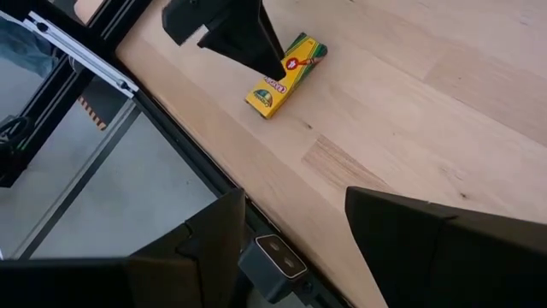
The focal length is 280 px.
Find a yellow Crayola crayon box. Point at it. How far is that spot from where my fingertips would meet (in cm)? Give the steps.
Where the fingertips would meet: at (300, 200), depth ~ 10.9 cm
Yellow Crayola crayon box: at (306, 52), depth ~ 29.7 cm
Forward = object depth - fingertip depth = 29.7 - 10.9 = 18.8 cm
Right of the fingertips ~ 2.5 cm
Down from the fingertips ~ -12.6 cm
Distance = sqrt(forward**2 + right**2 + down**2) = sqrt(18.8**2 + 2.5**2 + (-12.6)**2) = 22.8 cm
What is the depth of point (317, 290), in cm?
24.1
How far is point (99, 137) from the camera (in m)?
1.722
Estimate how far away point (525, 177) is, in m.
0.209
